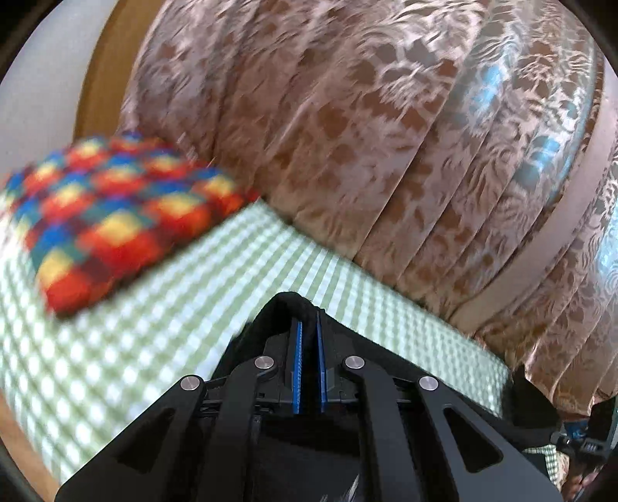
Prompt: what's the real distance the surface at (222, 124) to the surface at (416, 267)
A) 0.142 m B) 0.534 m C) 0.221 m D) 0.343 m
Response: B

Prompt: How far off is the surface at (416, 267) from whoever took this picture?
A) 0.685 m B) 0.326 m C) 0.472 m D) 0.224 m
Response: C

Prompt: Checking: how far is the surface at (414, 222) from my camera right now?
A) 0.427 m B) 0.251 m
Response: A

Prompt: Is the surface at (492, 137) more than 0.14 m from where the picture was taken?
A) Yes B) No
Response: A

